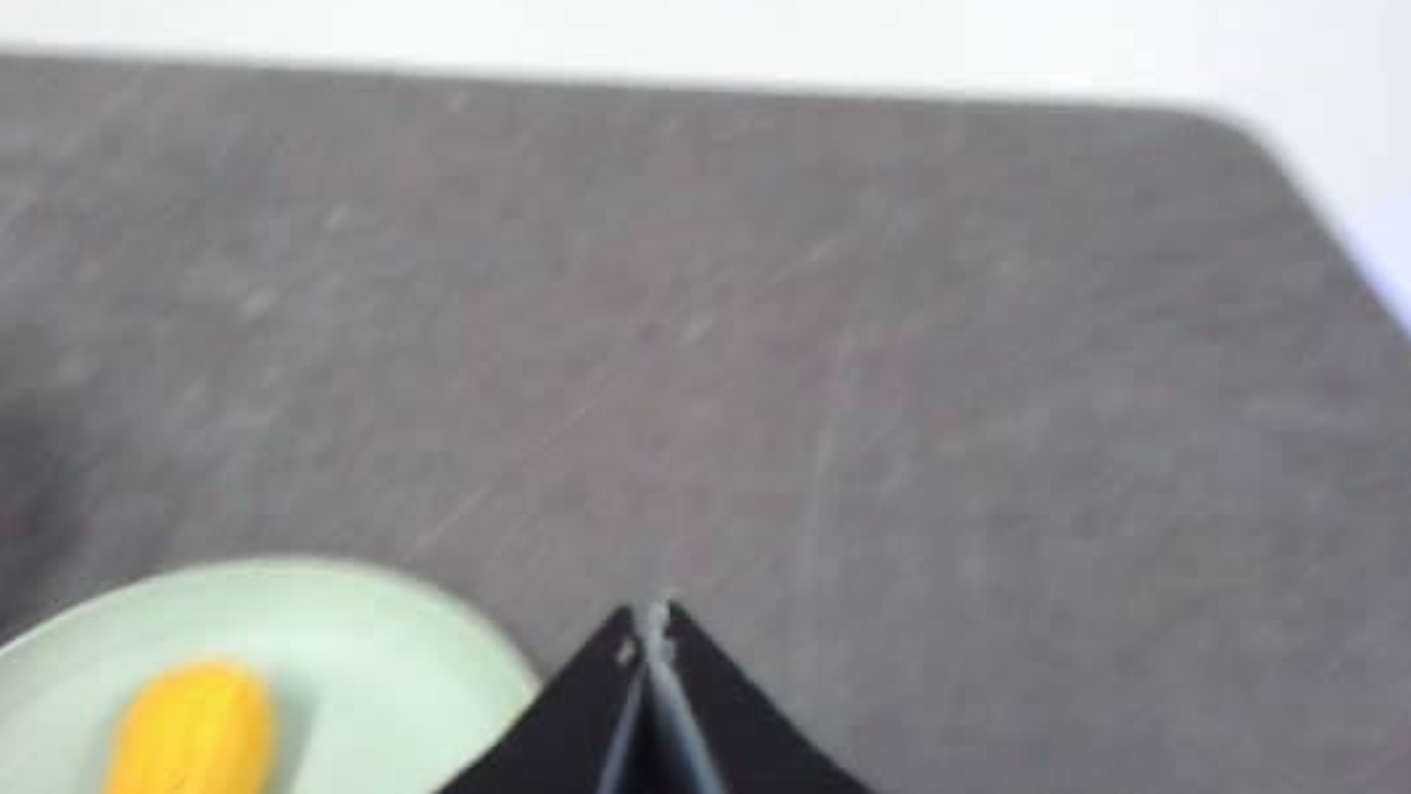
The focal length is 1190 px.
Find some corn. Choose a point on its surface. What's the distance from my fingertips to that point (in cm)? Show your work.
Where the fingertips would meet: at (647, 635), depth ≈ 13.4 cm
Corn: at (185, 758), depth ≈ 32.4 cm
Ahead = object depth - fingertip depth = 32.4 - 13.4 = 19.0 cm
Right of the fingertips ≈ -12.5 cm
Down from the fingertips ≈ 7.0 cm
Straight-line distance = √(ahead² + right² + down²) = √(19.0² + (-12.5)² + 7.0²) = 23.8 cm
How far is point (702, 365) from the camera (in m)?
0.542
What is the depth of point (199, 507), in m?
0.457
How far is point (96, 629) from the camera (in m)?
0.382
